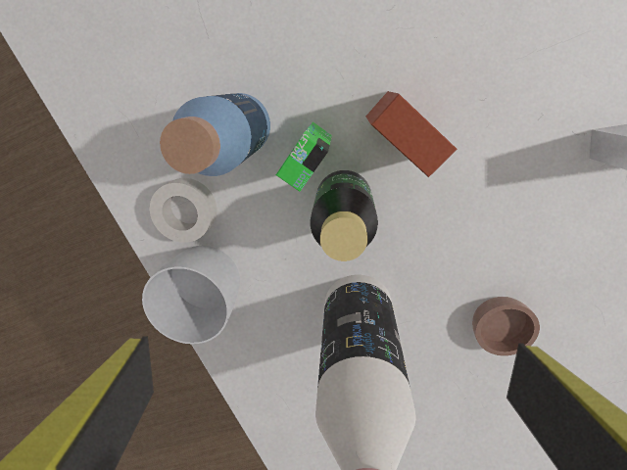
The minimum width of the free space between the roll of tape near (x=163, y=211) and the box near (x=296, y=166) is 3.2 inches.
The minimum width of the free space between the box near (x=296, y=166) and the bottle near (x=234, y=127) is 0.9 inches.
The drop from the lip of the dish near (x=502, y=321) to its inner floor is 0.6 inches.
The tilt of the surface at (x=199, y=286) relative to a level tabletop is 0°.
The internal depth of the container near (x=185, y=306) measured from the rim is 2.0 inches.
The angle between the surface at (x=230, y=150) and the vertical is 26°.
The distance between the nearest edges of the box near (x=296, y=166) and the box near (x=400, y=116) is 1.2 inches.
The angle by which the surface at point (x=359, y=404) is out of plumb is 25°.
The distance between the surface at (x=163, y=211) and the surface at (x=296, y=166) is 6.0 inches.
